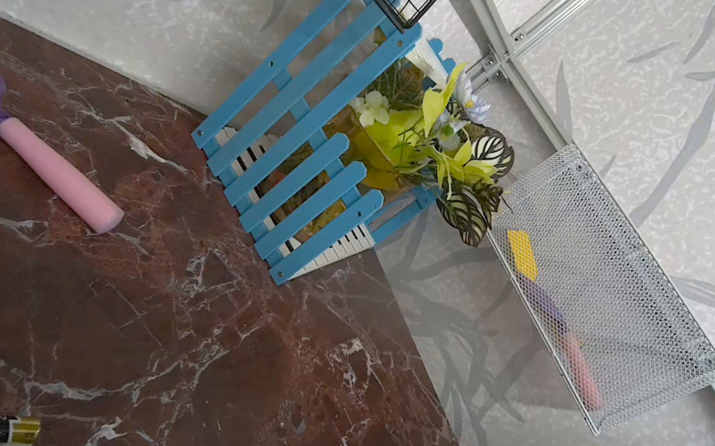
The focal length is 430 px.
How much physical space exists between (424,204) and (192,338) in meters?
0.447

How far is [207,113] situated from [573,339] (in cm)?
60.2

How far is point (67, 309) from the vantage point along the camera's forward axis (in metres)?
0.337

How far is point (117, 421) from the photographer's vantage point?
1.044ft

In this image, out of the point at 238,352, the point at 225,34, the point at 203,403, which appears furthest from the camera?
the point at 225,34

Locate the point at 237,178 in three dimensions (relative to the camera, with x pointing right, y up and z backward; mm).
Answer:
(-145, 50, -557)

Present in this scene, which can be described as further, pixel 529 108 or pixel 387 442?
pixel 529 108

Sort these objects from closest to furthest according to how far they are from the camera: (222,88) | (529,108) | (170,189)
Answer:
(170,189), (222,88), (529,108)

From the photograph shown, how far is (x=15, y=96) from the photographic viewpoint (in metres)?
0.405

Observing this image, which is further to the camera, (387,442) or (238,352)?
(387,442)

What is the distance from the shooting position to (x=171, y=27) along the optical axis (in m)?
0.551

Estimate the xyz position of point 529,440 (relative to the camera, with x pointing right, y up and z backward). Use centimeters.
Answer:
(28.4, -33.5, -67.2)

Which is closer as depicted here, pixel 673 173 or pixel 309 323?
pixel 309 323

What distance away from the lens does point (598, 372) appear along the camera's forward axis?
615 millimetres

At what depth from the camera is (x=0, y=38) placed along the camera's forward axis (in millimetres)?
429

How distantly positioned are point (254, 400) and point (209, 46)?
0.419 m

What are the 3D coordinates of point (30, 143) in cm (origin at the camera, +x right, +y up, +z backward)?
(-25.3, 5.8, -37.0)

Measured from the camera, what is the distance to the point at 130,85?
531 millimetres

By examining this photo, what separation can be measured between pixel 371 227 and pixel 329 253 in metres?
0.178

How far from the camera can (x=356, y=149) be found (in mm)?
506

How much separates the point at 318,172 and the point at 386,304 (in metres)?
0.311

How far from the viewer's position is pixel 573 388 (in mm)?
546

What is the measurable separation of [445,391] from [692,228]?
0.470m
